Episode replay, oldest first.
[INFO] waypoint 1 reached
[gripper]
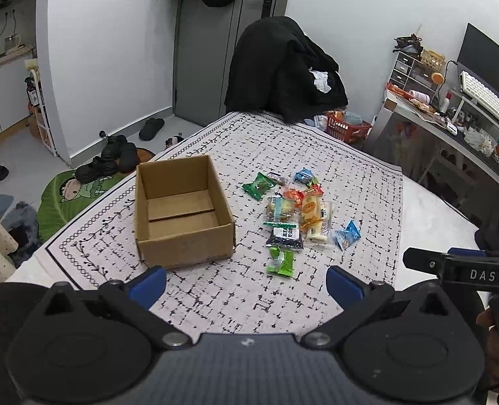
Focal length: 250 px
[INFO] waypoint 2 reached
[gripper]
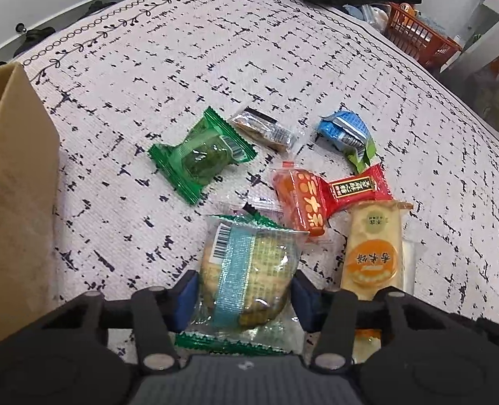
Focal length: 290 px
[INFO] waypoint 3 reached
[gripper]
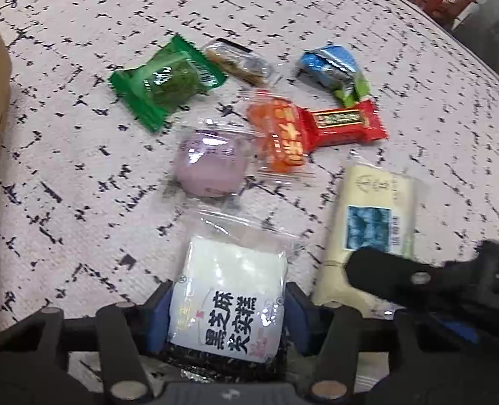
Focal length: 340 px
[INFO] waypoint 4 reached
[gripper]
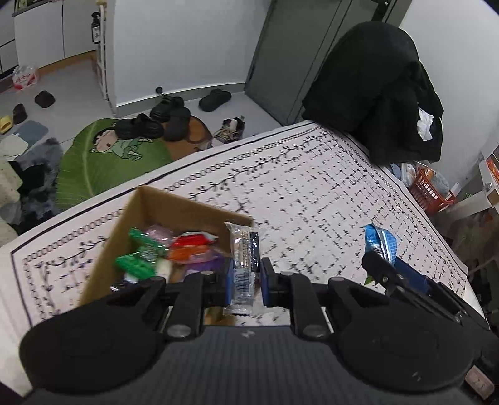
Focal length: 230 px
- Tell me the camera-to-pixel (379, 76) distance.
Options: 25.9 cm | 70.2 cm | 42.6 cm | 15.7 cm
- 42.6 cm
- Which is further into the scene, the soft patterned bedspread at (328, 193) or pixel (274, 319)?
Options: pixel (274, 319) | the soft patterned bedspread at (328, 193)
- the soft patterned bedspread at (328, 193)
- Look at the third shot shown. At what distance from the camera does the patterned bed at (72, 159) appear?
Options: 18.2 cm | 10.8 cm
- 18.2 cm
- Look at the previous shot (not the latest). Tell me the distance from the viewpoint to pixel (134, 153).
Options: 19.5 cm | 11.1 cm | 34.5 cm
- 19.5 cm
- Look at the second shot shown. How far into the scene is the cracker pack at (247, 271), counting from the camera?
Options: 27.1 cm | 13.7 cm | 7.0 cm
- 13.7 cm
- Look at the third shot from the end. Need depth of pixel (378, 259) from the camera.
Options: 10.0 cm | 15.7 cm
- 15.7 cm
